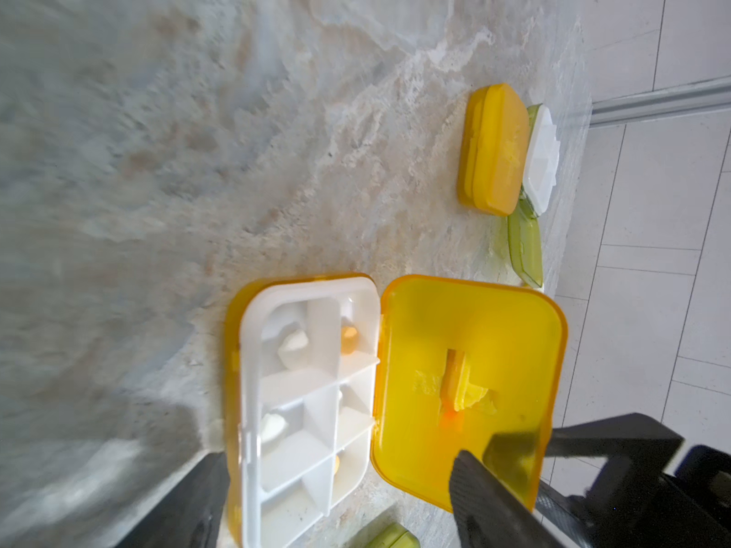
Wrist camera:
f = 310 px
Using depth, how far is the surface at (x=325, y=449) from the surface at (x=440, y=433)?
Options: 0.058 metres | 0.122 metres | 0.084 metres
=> 0.058 metres
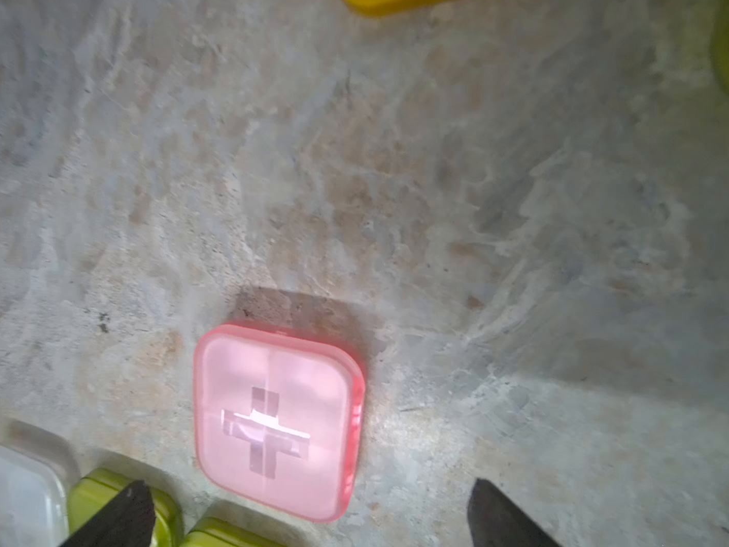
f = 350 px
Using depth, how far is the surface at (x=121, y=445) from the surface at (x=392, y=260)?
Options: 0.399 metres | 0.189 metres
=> 0.189 metres
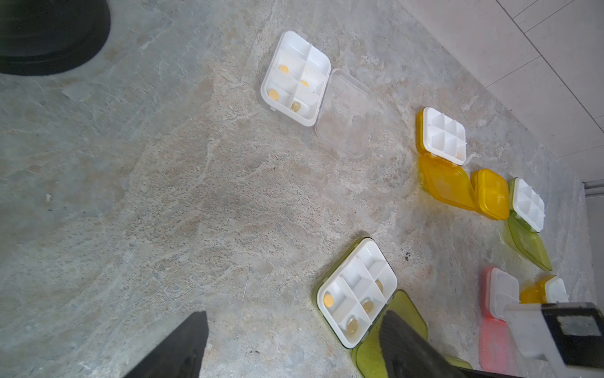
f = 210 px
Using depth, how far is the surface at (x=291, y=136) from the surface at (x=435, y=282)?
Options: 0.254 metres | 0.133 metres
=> 0.254 metres
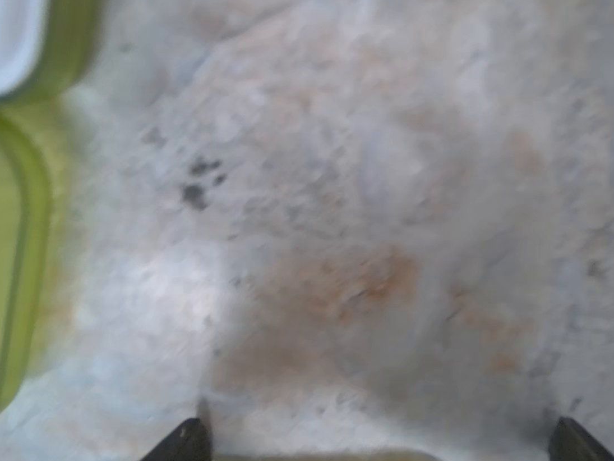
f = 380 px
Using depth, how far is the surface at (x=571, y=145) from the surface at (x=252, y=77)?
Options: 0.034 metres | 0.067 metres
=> 0.067 metres
